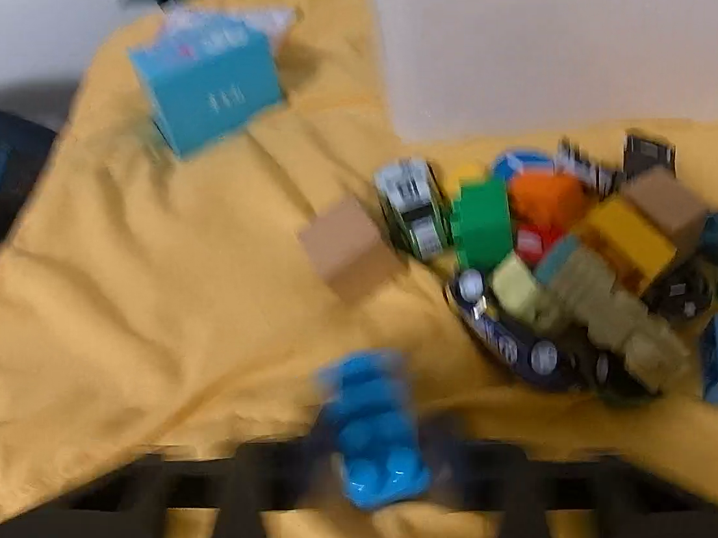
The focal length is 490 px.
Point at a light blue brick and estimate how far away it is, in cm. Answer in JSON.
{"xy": [375, 427], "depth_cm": 13.8}
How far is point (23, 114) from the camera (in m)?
0.66
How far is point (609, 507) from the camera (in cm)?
7.2
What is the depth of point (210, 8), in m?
0.37
